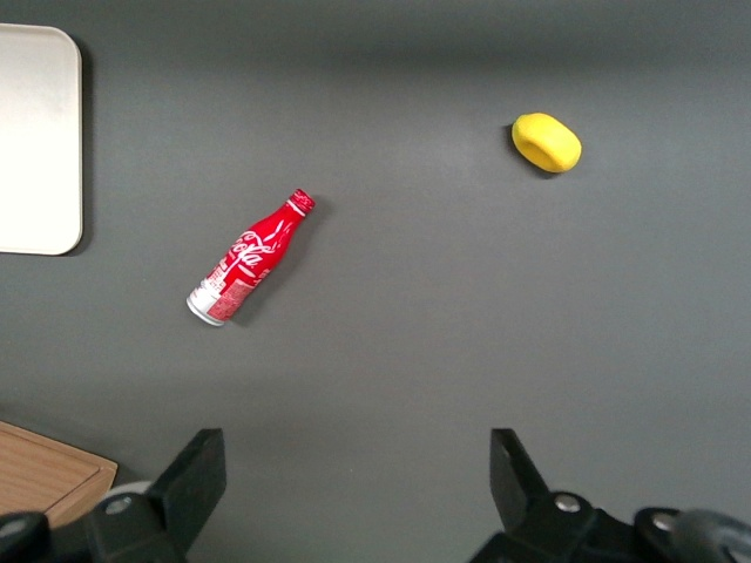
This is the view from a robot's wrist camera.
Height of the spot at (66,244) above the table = 0.0 cm
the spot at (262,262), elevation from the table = 4.7 cm
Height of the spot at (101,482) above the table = 3.5 cm
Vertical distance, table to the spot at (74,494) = 6.6 cm
